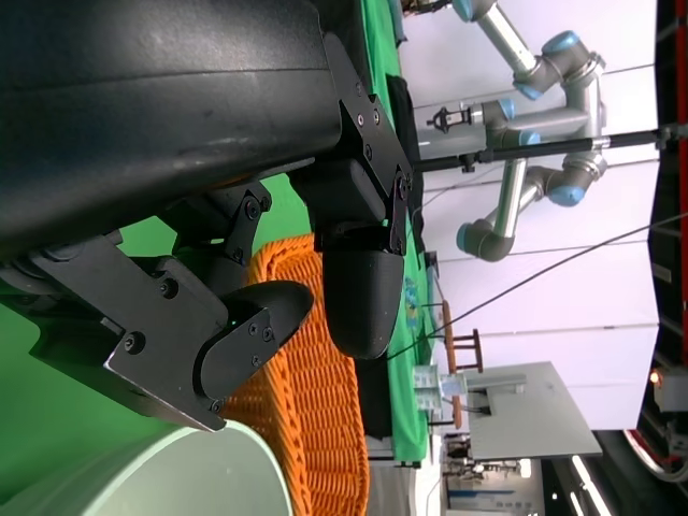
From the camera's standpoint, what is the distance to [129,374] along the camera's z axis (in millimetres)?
76

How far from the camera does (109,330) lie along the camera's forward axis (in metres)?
0.074

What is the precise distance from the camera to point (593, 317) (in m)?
1.776

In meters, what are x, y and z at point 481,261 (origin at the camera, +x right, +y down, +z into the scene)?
(0.586, 0.012, 1.897)

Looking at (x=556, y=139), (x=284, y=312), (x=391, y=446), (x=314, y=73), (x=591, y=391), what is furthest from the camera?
(x=591, y=391)

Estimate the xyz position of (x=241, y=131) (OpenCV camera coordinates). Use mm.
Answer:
(-20, -23, 75)

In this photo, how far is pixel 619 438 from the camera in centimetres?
438.5

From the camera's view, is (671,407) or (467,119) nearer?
(467,119)

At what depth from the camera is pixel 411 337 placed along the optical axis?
1006mm

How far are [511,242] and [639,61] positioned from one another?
2.814 ft

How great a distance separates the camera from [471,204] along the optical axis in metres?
1.807

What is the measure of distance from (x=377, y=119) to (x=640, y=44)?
1.874 m

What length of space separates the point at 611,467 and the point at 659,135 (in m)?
5.021

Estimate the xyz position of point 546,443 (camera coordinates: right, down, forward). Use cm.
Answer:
(55.2, 52.1, 117.6)

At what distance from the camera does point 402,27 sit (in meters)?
1.494

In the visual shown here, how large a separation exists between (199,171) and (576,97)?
5.391ft

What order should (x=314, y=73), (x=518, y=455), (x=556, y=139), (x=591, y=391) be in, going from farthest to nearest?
(x=591, y=391) → (x=556, y=139) → (x=518, y=455) → (x=314, y=73)

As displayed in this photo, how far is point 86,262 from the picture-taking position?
6.9 centimetres

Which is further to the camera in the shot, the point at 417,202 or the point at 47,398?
the point at 417,202

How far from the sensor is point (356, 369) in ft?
3.092

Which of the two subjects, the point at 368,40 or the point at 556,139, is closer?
the point at 368,40

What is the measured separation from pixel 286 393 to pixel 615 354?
1.957m

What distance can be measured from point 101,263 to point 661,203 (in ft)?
13.691
